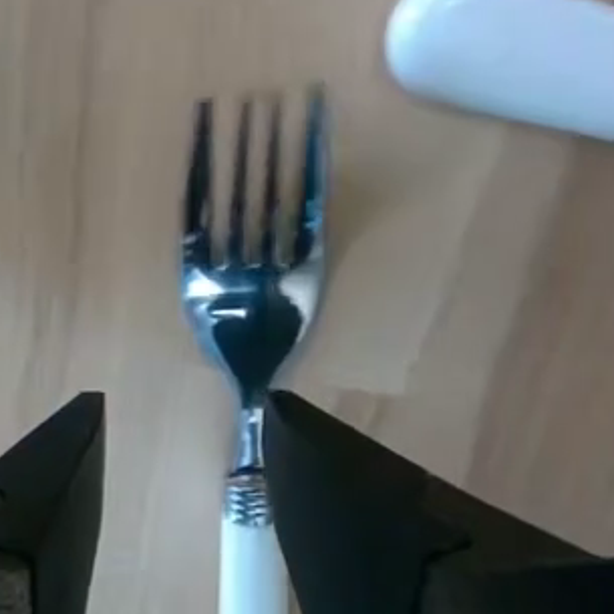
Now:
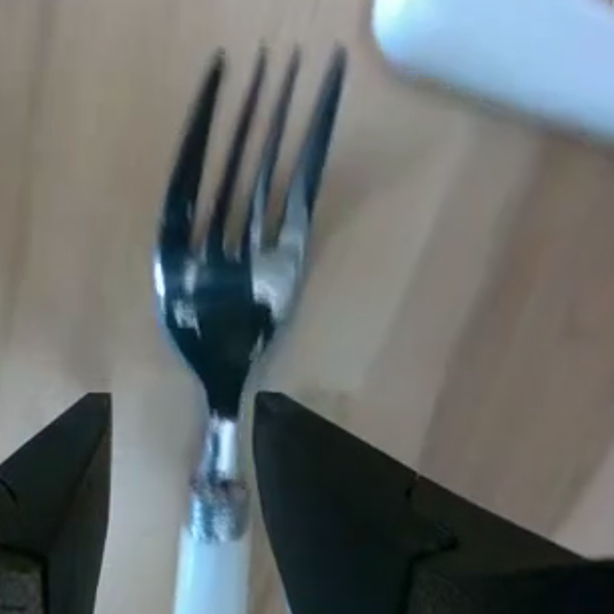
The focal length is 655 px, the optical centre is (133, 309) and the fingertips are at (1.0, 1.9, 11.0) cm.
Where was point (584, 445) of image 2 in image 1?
out of view
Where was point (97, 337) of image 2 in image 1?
[148, 339]
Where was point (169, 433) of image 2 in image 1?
[211, 428]
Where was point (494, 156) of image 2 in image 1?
[526, 165]
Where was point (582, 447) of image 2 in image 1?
out of view
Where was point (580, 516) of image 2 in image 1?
out of view
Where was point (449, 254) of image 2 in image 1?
[485, 260]
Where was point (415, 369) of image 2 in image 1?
[458, 373]
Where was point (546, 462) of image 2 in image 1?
[609, 467]
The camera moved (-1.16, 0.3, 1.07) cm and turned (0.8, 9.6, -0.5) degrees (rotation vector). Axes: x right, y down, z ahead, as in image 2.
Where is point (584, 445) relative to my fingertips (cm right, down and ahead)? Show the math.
Match in image 1: out of view, so can't triangulate
Depth ≈ 12.5 cm
Right of the camera = (x − centre x) × depth / focal length = (584 − 133) × 12.5 / 655 = 8.6 cm
Down from the camera = (y − centre y) × depth / focal length = (445 − 309) × 12.5 / 655 = 2.6 cm
Offset = (right, down, depth) − fingertips = (8.6, 2.6, 12.5) − (1.0, 1.9, 11.0) = (7.6, 0.7, 1.5) cm
Would closing now pinch that exact spot? no
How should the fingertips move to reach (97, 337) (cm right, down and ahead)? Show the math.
Match in image 1: (148, 339)
Lens distortion: small
Corrected for the turn = (148, 339) rotated by (-0.8, -9.6, 0.5) degrees = (37, 348)
Disparity in x = 37 − 97 = -60 px
Pixels from centre = 37 − 133 = -96 px
Depth = (focal length × move right − pixels from centre × move ahead) / disparity = (655 × (-1.16) − (-96) × 1.07) / (-60) = (-759.8 − (-102.72)) / (-60) = -657.08 / (-60) = 11.0 cm
Right of the camera = (x − centre x) × depth / focal length = (97 − 133) × 11.0 / 655 = -0.6 cm
Down from the camera = (y − centre y) × depth / focal length = (337 − 309) × 11.0 / 655 = 0.5 cm
Offset = (right, down, depth) − fingertips = (-0.6, 0.5, 11.0) − (1.0, 1.9, 11.0) = (-1.6, -1.4, 0.0) cm
Would closing now pinch that exact spot? maybe
